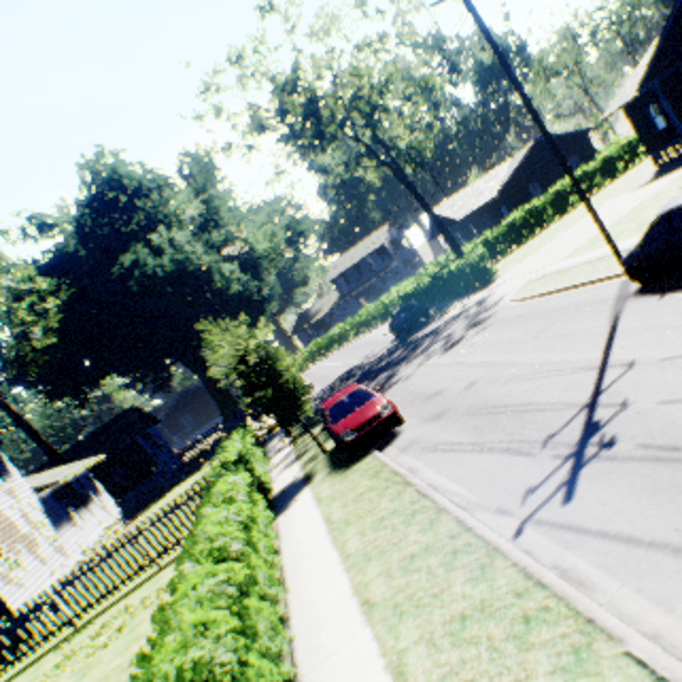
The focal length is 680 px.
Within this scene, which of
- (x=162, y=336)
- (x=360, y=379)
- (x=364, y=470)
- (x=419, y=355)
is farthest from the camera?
(x=162, y=336)

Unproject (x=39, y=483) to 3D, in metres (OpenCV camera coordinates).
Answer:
(-15.61, 7.82, 39.68)

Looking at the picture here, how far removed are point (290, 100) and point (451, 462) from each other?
44.0 meters

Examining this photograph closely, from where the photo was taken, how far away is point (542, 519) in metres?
8.66

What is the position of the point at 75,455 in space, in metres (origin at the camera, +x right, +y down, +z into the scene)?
(-19.77, 9.14, 56.85)

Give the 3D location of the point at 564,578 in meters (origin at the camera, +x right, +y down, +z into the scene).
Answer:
(2.48, 2.65, 7.06)

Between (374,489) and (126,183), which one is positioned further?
(126,183)

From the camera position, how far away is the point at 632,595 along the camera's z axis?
600cm

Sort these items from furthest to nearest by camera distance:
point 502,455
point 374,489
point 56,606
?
point 56,606 → point 374,489 → point 502,455

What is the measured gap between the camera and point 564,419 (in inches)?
453

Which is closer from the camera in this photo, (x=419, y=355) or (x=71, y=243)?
(x=419, y=355)

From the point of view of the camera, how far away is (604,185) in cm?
5576

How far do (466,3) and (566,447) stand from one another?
44.3 ft

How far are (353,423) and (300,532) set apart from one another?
4254mm

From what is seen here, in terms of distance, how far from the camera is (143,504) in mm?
50384

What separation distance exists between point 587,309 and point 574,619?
13392mm

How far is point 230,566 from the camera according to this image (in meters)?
9.93

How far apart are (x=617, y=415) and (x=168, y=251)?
5401 cm

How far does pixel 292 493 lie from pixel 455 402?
5943 millimetres

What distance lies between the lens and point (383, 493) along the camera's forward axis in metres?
14.3

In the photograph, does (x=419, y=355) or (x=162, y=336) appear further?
(x=162, y=336)

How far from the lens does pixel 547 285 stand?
25.7 m

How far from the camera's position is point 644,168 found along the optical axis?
152 feet
